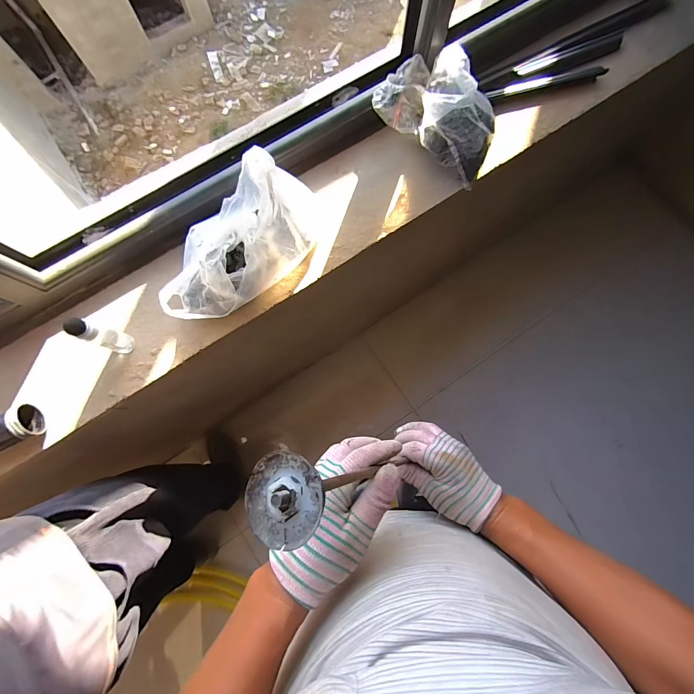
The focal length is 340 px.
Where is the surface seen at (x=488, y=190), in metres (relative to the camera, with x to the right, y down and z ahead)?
(0.660, -0.728, 1.583)

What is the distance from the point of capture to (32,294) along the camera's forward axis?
58.4 centimetres

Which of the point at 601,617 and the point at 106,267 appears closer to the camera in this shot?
the point at 601,617

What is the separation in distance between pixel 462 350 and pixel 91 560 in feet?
5.376

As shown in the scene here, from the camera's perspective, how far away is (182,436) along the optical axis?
1232 mm

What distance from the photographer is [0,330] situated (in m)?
0.609

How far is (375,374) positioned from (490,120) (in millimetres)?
1115

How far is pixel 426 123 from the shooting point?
63.7 cm

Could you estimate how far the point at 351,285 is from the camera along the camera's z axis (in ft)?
5.088

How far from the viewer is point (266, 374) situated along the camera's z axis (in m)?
1.435

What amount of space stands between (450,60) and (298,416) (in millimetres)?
1361

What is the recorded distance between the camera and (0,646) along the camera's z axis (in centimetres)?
35.6

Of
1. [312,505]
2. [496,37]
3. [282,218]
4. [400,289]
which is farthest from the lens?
[400,289]

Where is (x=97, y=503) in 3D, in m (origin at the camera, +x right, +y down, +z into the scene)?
(-0.439, 0.275, 0.597)

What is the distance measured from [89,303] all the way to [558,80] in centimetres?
111.5

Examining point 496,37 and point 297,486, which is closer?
point 297,486

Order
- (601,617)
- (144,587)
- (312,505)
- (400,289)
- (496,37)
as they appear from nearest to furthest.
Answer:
(312,505)
(601,617)
(496,37)
(144,587)
(400,289)

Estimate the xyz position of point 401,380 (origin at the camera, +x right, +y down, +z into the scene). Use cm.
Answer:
(26.1, 16.0, 161.4)

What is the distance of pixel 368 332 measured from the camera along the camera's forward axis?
63.32 inches

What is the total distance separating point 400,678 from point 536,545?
0.732 feet

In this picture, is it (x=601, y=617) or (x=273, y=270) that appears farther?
(x=273, y=270)

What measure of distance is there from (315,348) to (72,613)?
3.944 ft

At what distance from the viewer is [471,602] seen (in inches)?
10.24
